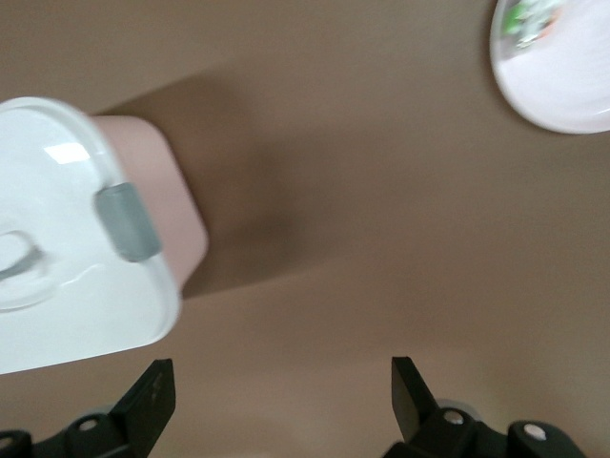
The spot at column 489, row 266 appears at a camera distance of four hundred twenty-seven millimetres.
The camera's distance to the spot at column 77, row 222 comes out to three hundred six millimetres.
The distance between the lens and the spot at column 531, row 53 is three hundred forty-one millimetres.
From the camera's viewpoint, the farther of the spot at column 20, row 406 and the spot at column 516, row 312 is the spot at column 20, row 406.
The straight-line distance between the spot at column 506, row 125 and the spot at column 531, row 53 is sixty-six millimetres.
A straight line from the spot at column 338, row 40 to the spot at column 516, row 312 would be three hundred seventy-one millimetres long.
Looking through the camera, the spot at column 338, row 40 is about three hundred sixty-nine millimetres away.
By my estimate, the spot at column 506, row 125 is three hundred seventy millimetres from the camera.
